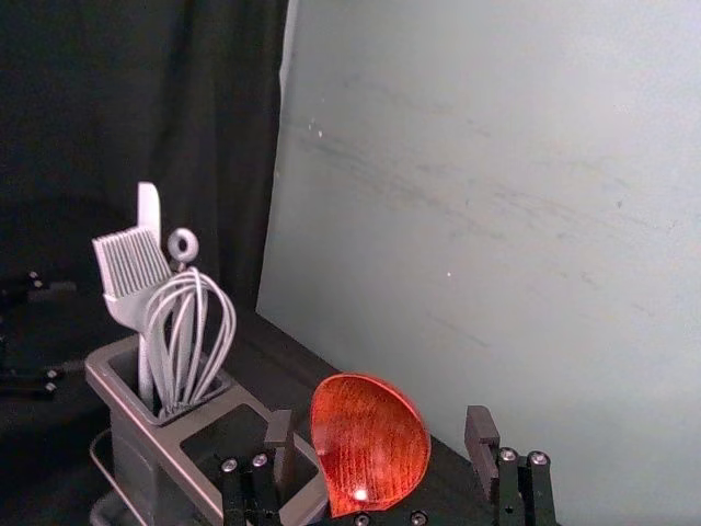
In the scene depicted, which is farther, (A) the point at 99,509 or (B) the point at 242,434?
(A) the point at 99,509

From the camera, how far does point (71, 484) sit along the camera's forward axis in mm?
345

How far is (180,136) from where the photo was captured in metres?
0.776

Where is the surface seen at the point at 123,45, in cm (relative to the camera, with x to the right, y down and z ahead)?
(-34.6, -33.4, 65.3)

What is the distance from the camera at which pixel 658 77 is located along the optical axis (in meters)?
0.504

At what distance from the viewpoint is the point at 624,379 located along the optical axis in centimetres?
62.2

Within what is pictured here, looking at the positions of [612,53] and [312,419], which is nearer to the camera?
[312,419]

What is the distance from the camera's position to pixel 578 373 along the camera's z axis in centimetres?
65.7

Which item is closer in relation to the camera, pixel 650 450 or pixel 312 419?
pixel 312 419

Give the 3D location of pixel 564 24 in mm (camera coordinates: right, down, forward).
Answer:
(271, -303, 540)

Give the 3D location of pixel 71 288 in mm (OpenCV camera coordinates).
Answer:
(-236, 21, 364)

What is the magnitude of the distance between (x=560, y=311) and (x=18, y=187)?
86.5cm

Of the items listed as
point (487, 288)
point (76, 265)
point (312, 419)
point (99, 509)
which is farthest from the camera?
point (487, 288)

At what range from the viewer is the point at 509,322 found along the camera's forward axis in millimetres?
696

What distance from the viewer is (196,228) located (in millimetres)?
891

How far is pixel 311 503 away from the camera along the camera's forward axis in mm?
208

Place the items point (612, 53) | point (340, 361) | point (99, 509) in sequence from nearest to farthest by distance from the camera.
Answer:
point (99, 509) → point (612, 53) → point (340, 361)

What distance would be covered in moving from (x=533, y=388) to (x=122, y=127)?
2.664 ft

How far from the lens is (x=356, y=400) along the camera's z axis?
7.90 inches

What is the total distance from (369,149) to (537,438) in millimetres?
574

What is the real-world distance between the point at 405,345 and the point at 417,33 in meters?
0.538

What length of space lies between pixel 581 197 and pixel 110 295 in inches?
22.91

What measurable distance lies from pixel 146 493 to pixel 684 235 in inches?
24.93
